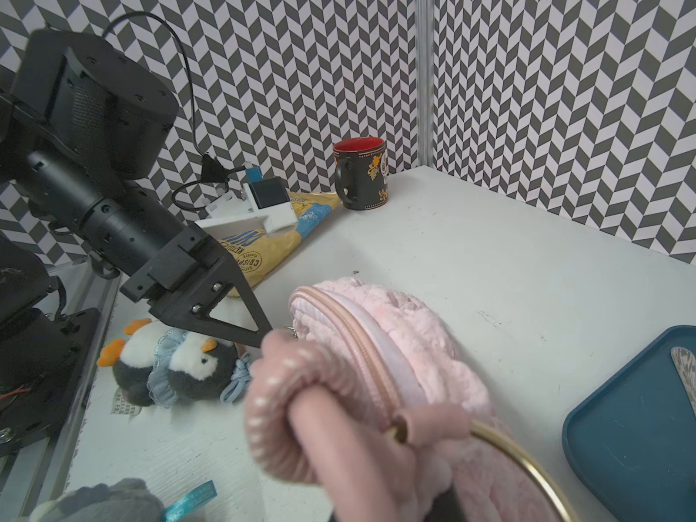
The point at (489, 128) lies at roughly 58.5 centimeters from the camera.
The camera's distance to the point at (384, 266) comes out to 42.7 centimeters.
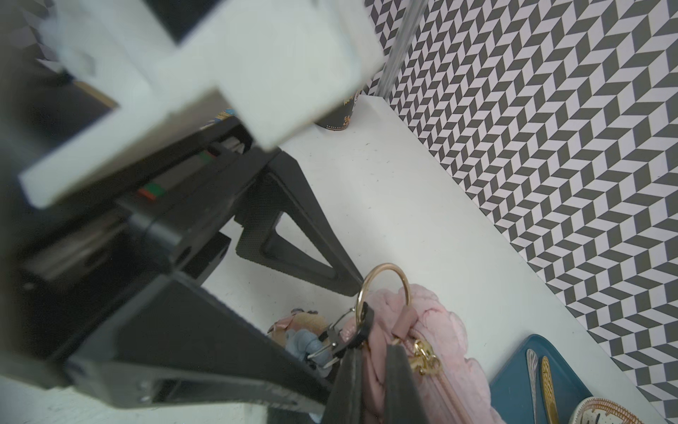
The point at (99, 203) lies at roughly 6.0 centimeters from the camera.
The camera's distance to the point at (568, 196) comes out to 41.6 centimeters.
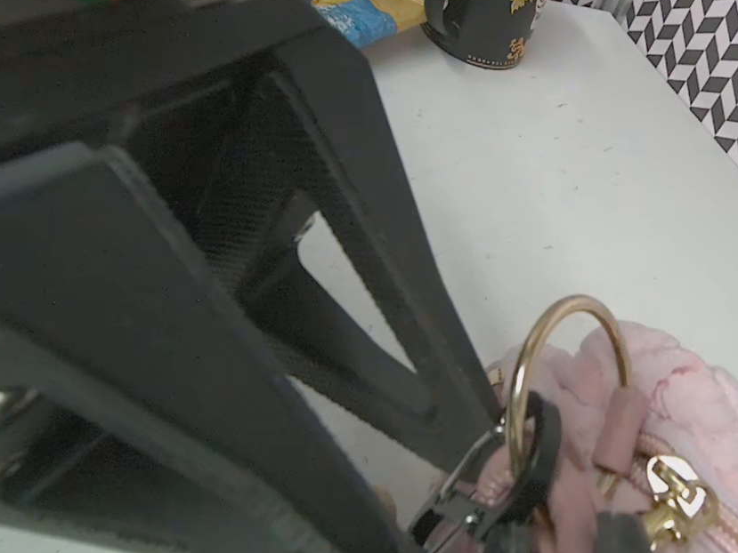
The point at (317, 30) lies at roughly 10.9 centimeters from the camera.
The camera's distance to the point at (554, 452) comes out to 10.9 centimeters.
